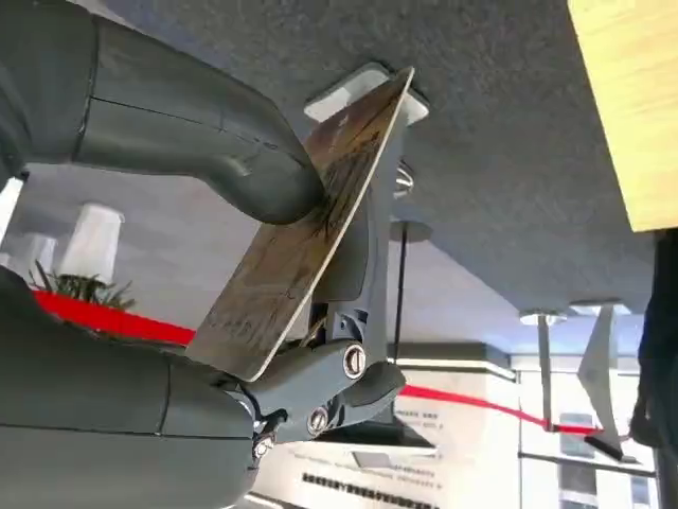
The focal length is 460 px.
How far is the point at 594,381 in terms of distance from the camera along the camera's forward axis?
3.30 m

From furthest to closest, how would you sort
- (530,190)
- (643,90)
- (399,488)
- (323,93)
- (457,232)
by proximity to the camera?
(399,488), (457,232), (530,190), (323,93), (643,90)

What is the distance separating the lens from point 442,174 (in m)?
1.93

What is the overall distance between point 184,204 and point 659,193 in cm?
232.1

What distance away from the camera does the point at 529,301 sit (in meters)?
3.60

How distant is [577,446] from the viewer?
524.4cm

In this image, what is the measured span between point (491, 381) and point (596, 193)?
154.52 inches

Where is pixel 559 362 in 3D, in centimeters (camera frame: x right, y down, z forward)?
(252.8, 123.9, 544.6)

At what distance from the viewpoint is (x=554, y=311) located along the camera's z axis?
3784 mm

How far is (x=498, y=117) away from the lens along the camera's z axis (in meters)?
1.54

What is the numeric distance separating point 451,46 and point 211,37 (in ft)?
2.22

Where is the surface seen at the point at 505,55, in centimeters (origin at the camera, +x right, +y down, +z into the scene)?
(45.5, -54.5, 129.2)

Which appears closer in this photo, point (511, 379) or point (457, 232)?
point (457, 232)

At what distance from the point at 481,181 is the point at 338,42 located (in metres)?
0.95

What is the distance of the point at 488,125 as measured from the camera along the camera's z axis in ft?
5.24

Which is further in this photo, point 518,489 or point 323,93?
point 518,489

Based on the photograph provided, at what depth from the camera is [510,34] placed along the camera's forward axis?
122.4cm

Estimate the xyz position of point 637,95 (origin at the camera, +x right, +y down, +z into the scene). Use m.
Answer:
(0.204, -0.109, 0.330)

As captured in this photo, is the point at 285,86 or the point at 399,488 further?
the point at 399,488

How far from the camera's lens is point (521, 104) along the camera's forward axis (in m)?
1.47

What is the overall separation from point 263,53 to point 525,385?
541.8cm

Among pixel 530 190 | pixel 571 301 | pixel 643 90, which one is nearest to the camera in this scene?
pixel 643 90

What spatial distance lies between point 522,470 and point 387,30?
553.0cm
